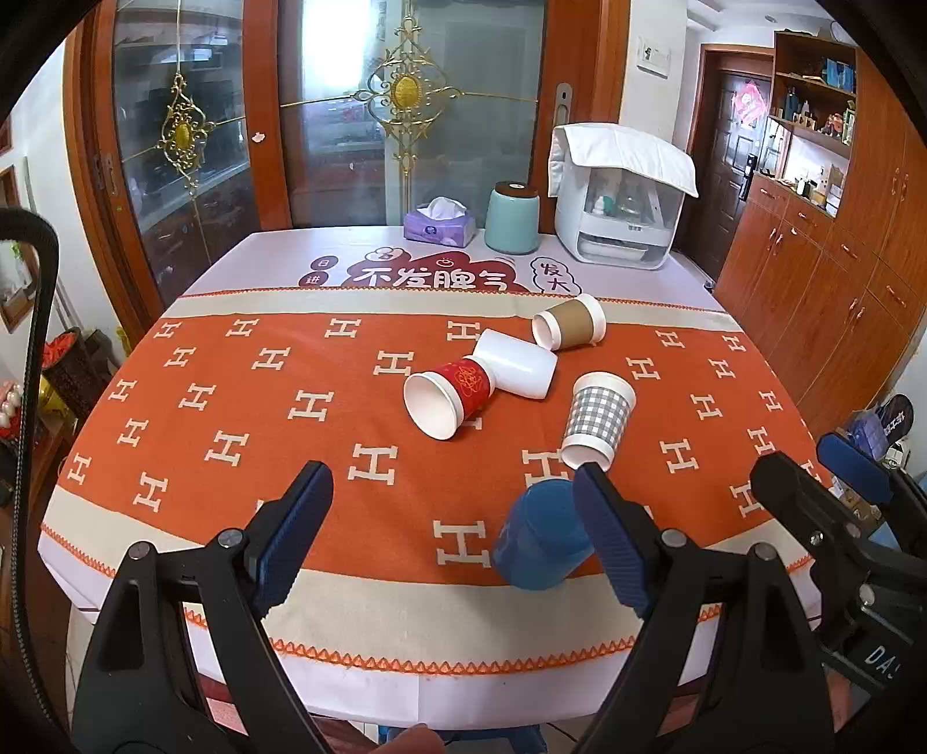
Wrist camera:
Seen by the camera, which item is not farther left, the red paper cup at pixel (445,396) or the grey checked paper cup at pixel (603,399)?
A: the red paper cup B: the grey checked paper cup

B

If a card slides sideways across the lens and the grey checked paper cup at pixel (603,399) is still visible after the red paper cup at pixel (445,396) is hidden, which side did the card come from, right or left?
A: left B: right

A

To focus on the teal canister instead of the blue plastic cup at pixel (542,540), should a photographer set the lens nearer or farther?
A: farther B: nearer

A

